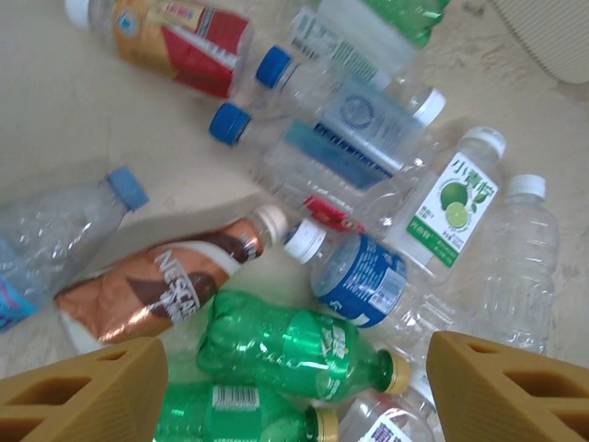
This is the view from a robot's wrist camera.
Facing the camera, which way do I nudge the green bottle seen at (306, 354) so it gets nearer the blue-capped bottle seen at (53, 230), my left or right? right
Would pulling the green bottle seen at (306, 354) toward the blue-capped bottle seen at (53, 230) mean dragging it to the right in the image? no
